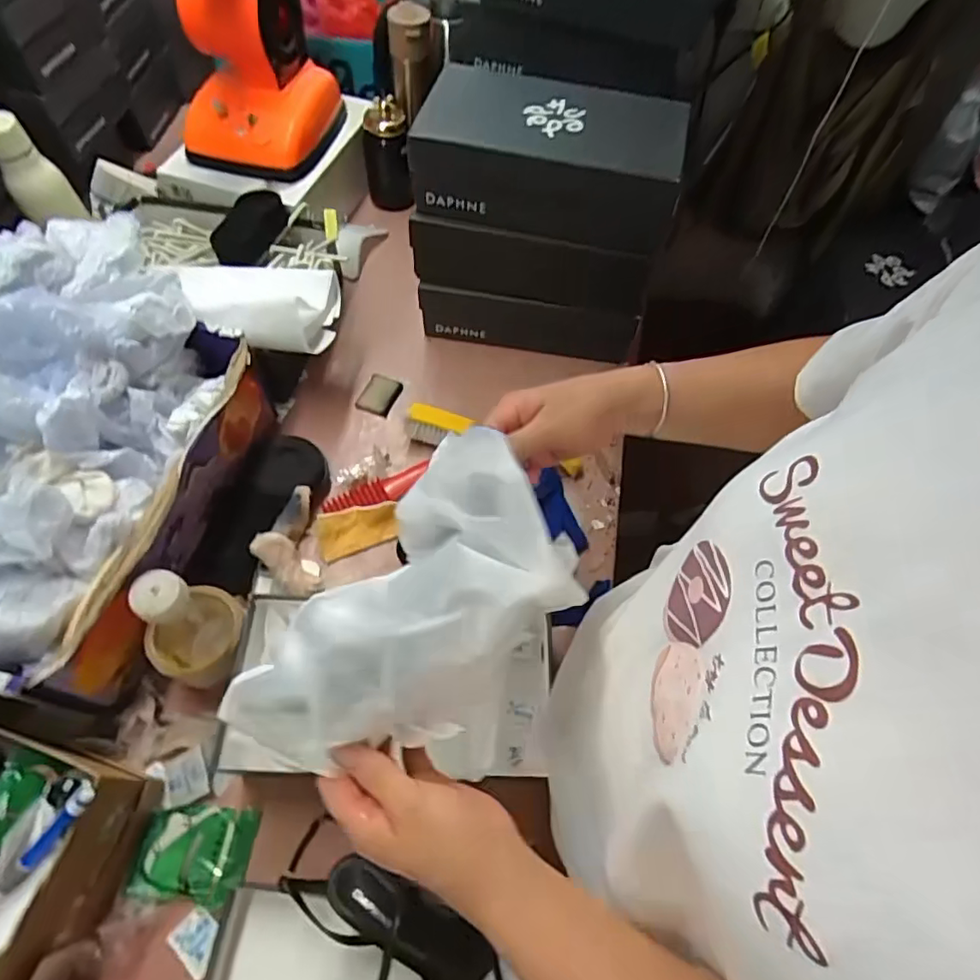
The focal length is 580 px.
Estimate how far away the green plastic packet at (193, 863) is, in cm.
52.8
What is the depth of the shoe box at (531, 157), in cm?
68.1
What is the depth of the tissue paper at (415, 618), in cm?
36.7
